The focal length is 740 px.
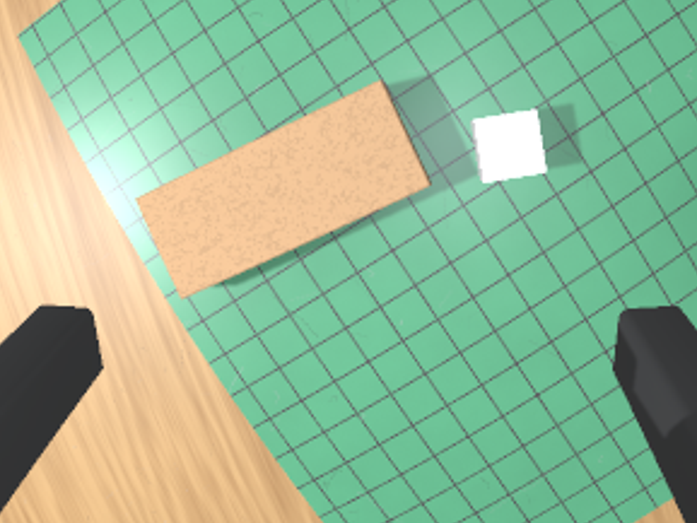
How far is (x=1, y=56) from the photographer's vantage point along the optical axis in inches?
14.97

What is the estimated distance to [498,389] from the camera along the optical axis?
14.81 inches

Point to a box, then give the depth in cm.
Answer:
(283,189), 33.8 cm

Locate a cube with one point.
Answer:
(507, 145)

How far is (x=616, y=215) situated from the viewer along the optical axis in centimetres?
35.5

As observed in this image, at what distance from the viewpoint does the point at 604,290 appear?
362mm

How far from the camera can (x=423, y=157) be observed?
0.362m

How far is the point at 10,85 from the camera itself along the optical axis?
38.2cm

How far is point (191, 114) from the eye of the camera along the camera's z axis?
37.2cm

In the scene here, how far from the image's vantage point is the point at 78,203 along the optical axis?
1.270ft
